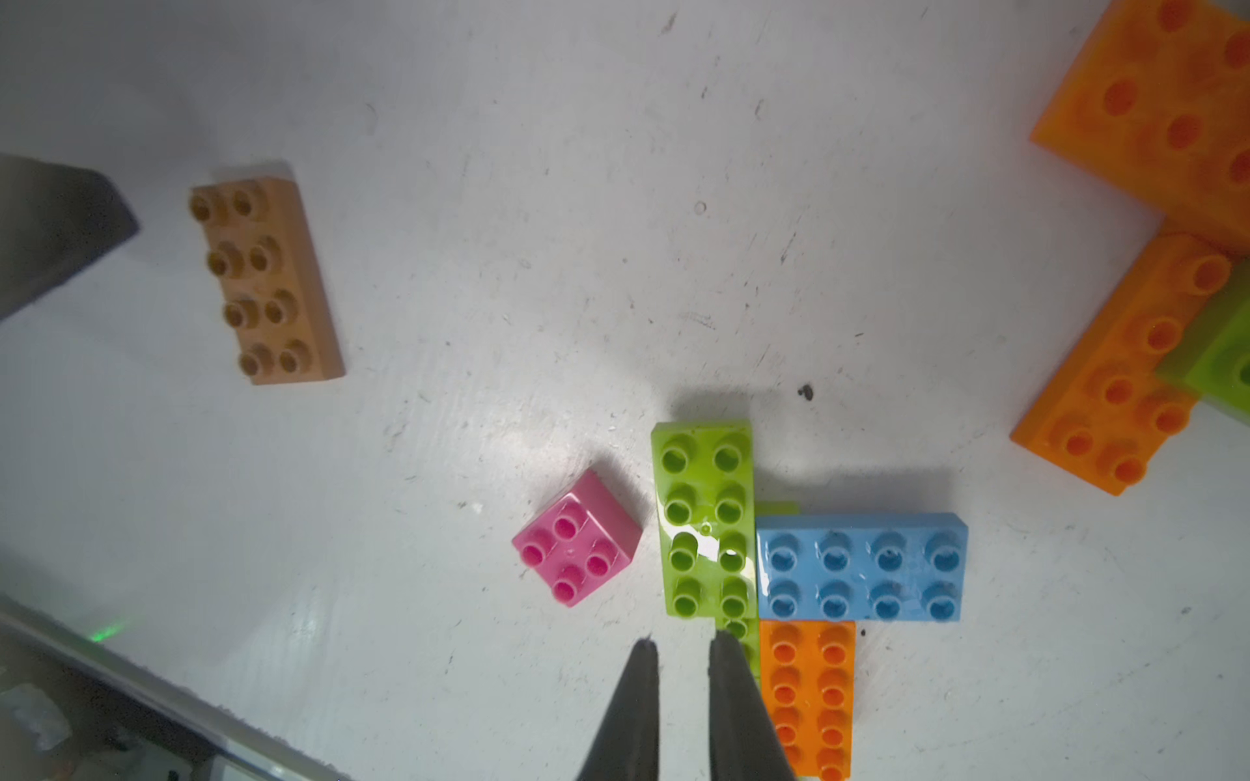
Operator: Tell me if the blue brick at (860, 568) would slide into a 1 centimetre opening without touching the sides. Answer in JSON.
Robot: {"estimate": false}
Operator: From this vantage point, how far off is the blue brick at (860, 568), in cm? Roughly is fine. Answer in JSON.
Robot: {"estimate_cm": 14}
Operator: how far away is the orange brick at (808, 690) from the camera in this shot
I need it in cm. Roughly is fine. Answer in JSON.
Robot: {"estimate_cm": 16}
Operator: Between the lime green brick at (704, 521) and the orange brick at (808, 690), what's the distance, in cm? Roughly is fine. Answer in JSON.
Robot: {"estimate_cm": 7}
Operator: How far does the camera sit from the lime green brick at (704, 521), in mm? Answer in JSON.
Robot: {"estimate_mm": 144}
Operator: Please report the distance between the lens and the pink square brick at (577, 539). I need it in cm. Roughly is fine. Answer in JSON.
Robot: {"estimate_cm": 15}
